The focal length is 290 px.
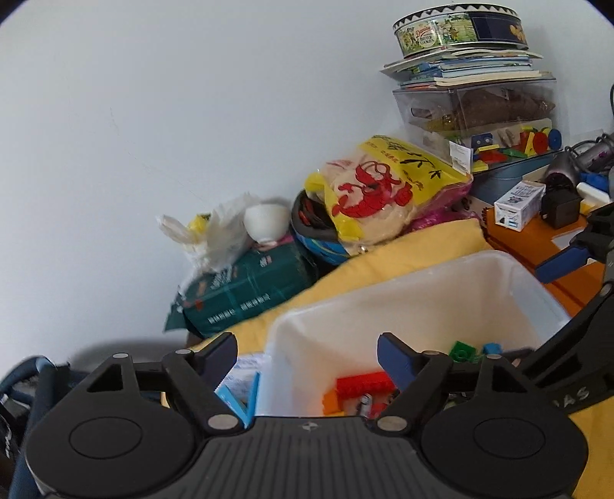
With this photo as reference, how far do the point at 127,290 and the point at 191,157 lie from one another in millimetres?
401

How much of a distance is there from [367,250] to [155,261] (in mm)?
516

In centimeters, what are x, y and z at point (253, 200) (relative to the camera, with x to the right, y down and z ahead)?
(-10.7, -14.4, 55.3)

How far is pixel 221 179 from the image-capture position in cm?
59.2

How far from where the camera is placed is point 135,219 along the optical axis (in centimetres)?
59.0

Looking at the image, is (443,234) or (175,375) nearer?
(175,375)

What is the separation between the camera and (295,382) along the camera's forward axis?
28.0 cm

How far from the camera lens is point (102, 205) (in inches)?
21.55

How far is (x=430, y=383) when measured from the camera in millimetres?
75

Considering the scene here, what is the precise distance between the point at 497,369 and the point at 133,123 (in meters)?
0.70

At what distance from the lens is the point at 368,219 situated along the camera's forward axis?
0.43m

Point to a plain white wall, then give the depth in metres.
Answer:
(154,115), 0.484 metres

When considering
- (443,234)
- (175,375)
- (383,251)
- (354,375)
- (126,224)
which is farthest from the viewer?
(126,224)

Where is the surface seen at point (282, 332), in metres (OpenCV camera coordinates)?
(-0.025, 0.062, 0.297)

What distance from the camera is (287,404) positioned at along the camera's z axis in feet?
0.79

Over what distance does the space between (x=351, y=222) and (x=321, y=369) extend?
0.740 feet

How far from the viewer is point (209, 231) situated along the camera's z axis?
0.51 m

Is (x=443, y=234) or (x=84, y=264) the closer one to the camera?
(x=443, y=234)
